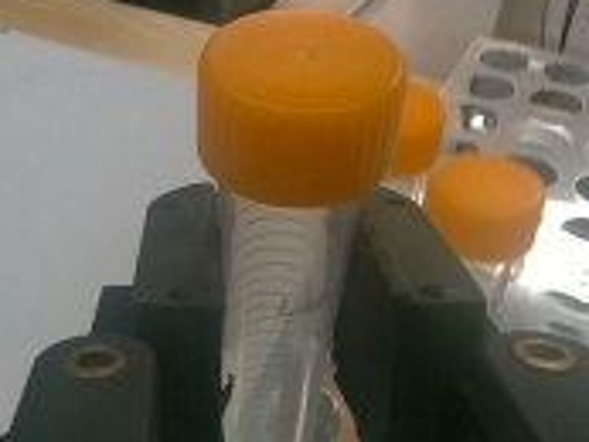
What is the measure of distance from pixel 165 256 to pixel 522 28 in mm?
1600

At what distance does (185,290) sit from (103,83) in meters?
0.358

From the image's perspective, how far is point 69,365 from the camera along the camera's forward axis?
2.73 inches

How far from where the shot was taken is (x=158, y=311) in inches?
2.91

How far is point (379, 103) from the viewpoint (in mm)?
65

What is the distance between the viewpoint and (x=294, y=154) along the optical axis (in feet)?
0.211

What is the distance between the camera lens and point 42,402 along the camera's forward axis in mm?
64

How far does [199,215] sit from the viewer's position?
8.7cm

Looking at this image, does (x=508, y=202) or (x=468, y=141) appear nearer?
(x=508, y=202)

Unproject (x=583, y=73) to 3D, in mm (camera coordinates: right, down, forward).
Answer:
(108, -55, 293)

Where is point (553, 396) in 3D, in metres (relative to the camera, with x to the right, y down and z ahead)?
(0.023, 0.016, 0.069)

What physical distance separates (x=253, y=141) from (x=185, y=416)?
0.032m

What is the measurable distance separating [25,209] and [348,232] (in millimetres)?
274

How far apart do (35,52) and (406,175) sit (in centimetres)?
34.0

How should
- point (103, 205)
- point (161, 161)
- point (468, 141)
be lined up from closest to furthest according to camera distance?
1. point (468, 141)
2. point (103, 205)
3. point (161, 161)

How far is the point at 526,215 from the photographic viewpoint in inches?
5.31

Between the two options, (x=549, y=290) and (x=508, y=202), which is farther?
(x=549, y=290)

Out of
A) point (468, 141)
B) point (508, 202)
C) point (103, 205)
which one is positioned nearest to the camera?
point (508, 202)

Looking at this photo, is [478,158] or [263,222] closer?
[263,222]

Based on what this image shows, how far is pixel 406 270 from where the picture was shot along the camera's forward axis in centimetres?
8.0

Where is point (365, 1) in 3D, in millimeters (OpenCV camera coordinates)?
(202, -639, 2221)

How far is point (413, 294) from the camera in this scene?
0.076 m

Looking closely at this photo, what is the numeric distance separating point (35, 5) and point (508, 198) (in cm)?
47.7
